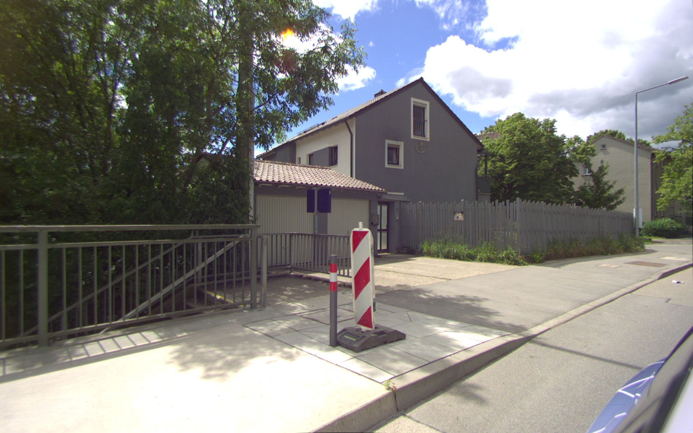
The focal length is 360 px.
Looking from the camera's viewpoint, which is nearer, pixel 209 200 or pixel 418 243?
pixel 209 200

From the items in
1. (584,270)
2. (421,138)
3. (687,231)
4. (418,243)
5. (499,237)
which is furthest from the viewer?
(687,231)

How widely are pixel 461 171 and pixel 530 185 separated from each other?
22.9 meters

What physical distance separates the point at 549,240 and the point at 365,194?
6770 millimetres

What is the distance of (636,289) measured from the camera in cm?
772

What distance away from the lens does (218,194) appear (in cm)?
749

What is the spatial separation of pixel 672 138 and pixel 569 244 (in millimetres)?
36132

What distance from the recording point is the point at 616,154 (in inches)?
1726

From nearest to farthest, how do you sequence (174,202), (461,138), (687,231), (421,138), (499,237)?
(174,202), (499,237), (421,138), (461,138), (687,231)

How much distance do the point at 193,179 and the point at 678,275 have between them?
42.6 ft

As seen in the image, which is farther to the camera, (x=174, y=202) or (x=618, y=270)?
(x=618, y=270)

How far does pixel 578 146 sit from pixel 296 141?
3175 centimetres

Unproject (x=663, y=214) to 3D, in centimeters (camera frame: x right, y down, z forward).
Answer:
(3767, 21, 4196)

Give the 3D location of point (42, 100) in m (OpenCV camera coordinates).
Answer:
(-5.61, -2.02, 6.70)

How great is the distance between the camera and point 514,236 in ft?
38.4

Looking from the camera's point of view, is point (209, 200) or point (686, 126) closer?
point (209, 200)

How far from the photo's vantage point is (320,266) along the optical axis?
10813 mm

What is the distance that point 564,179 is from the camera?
40.8 meters

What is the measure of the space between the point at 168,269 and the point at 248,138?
3609 millimetres

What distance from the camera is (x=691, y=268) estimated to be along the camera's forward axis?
11.5m

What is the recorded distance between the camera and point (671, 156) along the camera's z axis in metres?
43.5

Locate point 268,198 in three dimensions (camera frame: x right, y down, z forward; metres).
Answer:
(-2.22, -0.40, 10.88)

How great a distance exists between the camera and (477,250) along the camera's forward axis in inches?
495
